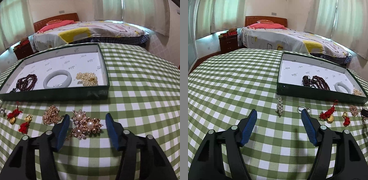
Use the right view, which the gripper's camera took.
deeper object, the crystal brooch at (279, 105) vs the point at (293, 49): the point at (293, 49)
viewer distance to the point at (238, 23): 58.5 inches
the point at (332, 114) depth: 6.4 inches
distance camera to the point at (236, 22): 56.3 inches
